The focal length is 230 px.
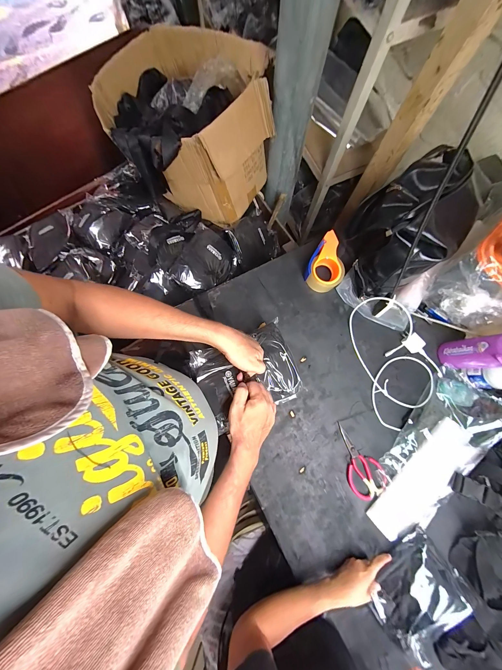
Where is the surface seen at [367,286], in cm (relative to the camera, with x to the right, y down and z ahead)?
(34.0, -14.0, 67.0)

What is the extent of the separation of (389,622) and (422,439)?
16.08 inches

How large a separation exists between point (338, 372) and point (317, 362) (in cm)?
6.3

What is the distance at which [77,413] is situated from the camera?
162 mm

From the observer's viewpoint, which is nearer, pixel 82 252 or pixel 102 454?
pixel 102 454

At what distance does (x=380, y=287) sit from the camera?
66.3 cm

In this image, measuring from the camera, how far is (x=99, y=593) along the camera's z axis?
149mm

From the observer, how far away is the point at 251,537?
735 millimetres

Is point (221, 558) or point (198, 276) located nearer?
point (221, 558)

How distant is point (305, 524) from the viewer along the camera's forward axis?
59.0cm

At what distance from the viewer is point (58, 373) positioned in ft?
0.584

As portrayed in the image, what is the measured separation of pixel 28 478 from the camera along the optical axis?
6.14 inches

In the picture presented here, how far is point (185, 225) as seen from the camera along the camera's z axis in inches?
31.58

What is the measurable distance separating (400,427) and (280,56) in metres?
0.938

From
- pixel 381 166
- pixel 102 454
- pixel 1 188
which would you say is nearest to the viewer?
pixel 102 454

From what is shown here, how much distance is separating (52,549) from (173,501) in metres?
0.091

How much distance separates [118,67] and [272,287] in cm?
72.7

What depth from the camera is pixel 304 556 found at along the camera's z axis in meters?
0.589

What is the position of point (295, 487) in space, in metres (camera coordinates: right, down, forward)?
(0.116, 0.398, 0.602)

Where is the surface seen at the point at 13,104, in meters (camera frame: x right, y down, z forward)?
(-1.069, -1.039, 1.039)

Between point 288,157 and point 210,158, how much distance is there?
0.869 ft

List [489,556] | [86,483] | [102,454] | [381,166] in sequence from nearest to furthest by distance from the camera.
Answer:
[86,483], [102,454], [489,556], [381,166]

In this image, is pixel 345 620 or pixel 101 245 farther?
pixel 101 245
